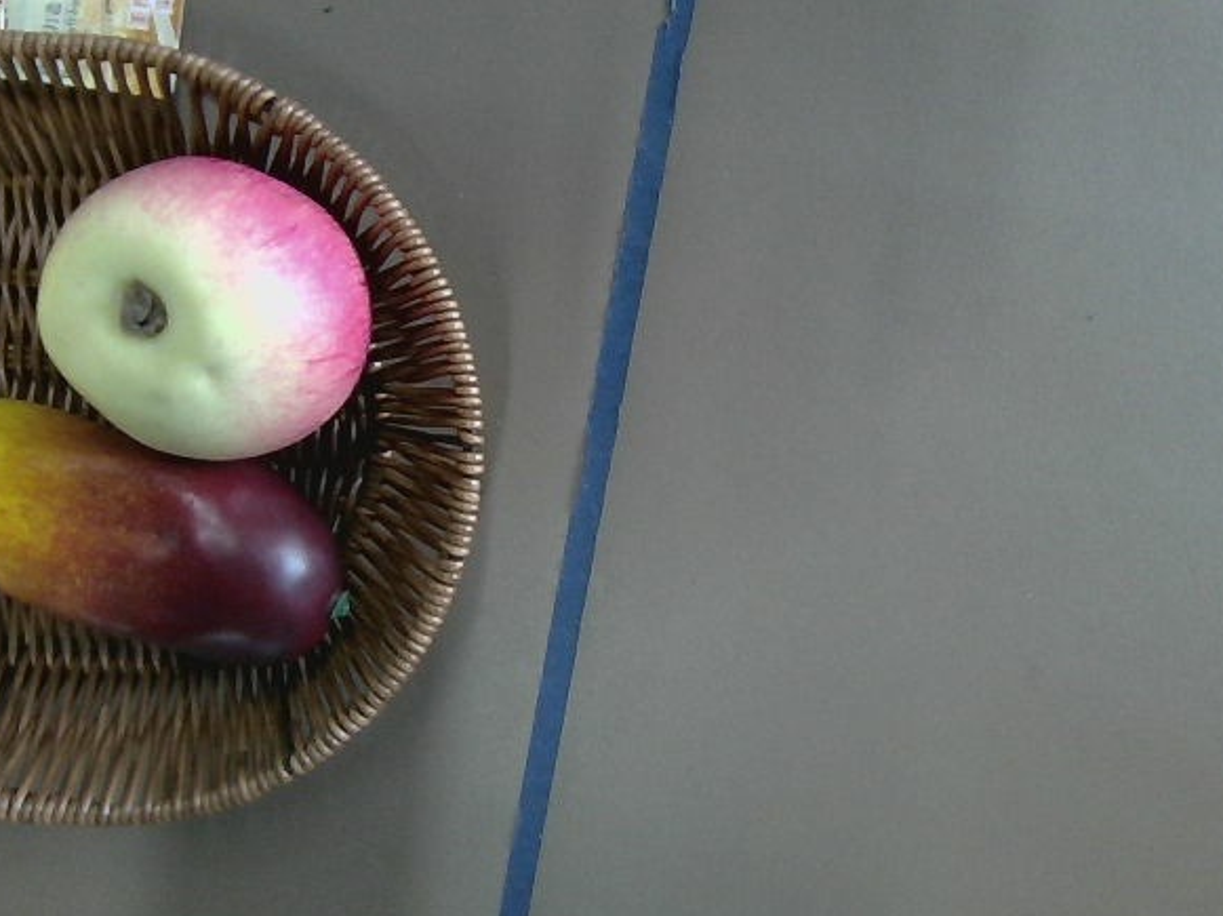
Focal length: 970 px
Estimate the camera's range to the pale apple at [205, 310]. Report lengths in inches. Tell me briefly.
The distance between the lens and the pale apple at [205, 310] is 9.3 in.
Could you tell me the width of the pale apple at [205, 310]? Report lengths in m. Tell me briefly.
Side to side, the width of the pale apple at [205, 310] is about 0.080 m.
